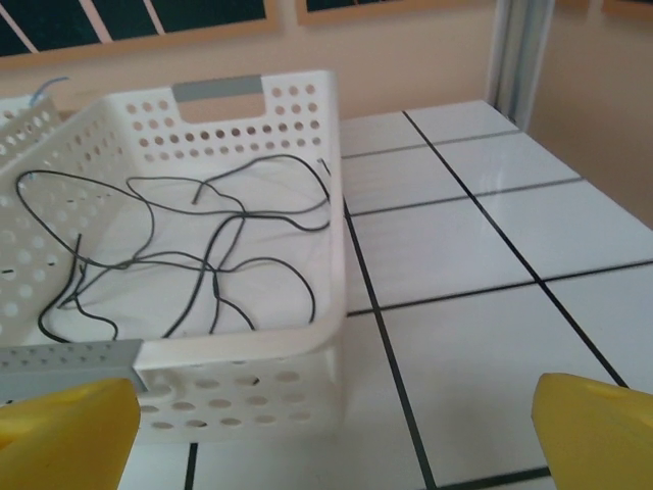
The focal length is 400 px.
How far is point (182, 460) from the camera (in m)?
0.179
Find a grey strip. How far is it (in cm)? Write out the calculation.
Position in the image: (239, 86)
Edges: (173, 93), (261, 83)
Size in the image = sqrt((261 - 173)^2 + (93 - 83)^2) = 89 px
True size: about 7.8 cm
Depth = focal length * true size / size in the image = 400 * 7.8 / 89 = 35.1 cm
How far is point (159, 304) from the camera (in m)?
0.255
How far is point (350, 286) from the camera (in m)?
0.254
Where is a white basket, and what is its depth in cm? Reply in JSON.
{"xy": [266, 382], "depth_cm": 14.8}
